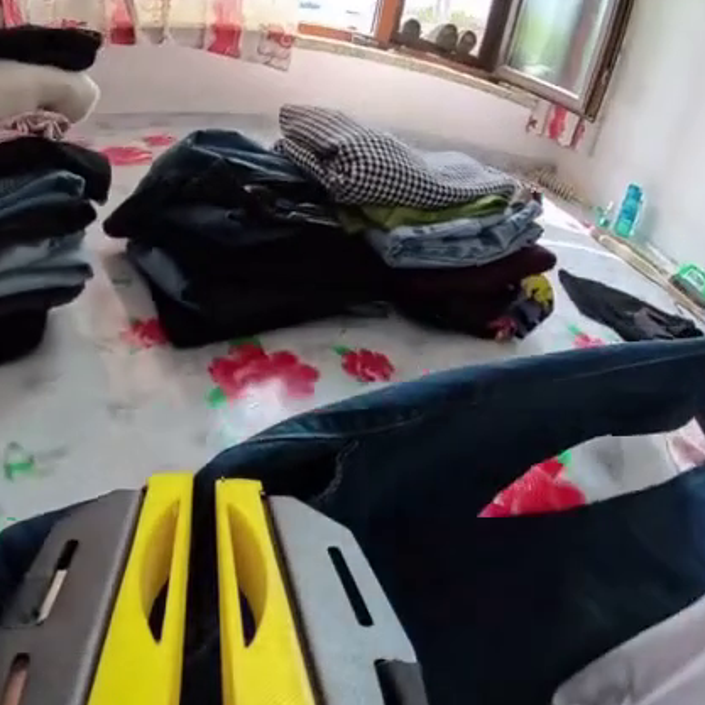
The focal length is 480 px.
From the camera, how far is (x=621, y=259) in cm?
180.6

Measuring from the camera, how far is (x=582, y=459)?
2.274 ft

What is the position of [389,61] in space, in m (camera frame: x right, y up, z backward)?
(0.216, 1.205, -1.867)

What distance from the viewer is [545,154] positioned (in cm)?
242.2

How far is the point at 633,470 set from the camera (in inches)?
28.31

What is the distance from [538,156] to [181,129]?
176.7cm

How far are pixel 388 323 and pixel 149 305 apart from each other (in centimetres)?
38.7

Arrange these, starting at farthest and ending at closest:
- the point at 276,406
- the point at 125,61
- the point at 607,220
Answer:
the point at 607,220, the point at 125,61, the point at 276,406

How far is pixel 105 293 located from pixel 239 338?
9.40 inches

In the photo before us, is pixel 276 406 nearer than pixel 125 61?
Yes

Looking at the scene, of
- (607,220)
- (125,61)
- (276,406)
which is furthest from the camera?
(607,220)

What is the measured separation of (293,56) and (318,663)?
202.7 centimetres

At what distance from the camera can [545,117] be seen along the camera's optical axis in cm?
223.5

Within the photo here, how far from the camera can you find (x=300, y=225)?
2.211 feet

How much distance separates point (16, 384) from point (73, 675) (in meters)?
0.576

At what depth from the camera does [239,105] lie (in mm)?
1736

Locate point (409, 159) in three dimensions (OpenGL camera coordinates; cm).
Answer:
(9.9, 30.1, -74.4)

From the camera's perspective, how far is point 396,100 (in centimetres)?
198.7

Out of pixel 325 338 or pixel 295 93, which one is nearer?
pixel 325 338

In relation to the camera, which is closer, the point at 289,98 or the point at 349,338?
the point at 349,338

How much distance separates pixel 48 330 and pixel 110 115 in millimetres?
1314

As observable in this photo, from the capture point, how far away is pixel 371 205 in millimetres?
723

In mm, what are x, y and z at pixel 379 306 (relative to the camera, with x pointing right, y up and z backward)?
(46, 76, -818)
